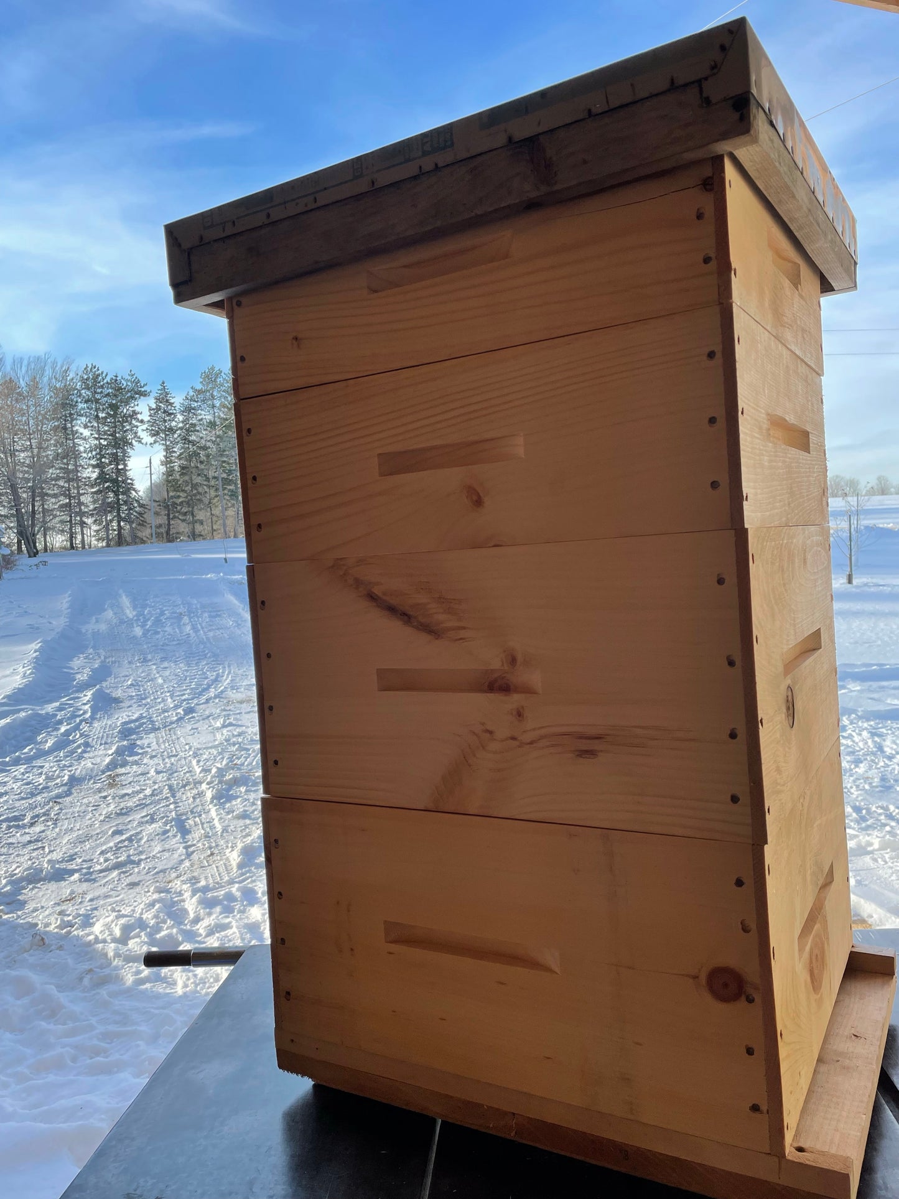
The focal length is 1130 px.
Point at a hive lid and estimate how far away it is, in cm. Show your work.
Location: (530, 172)
Opposite edges: (165, 244), (799, 114)
Size in pixels = √((799 - 165)² + (244 - 114)²) = 647 px
Physical size ≈ 53.7 cm
Depth = focal length × physical size / size in pixels = 1130 × 53.7 / 647 = 93.8 cm
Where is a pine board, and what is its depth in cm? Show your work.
Location: (509, 994)
Opposite edges: (276, 893), (758, 1019)
Size in pixels = √((758 - 276)² + (1019 - 893)²) = 498 px
Physical size ≈ 42.7 cm
Depth = focal length × physical size / size in pixels = 1130 × 42.7 / 498 = 96.9 cm
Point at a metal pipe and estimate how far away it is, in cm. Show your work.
Location: (193, 957)
Opposite edges: (144, 958), (242, 954)
Size in pixels = √((242 - 144)² + (958 - 954)²) = 98 px
Physical size ≈ 11.9 cm
Depth = focal length × physical size / size in pixels = 1130 × 11.9 / 98 = 137.2 cm
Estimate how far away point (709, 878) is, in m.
0.890
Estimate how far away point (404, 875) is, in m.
1.021
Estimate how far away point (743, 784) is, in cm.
87.4
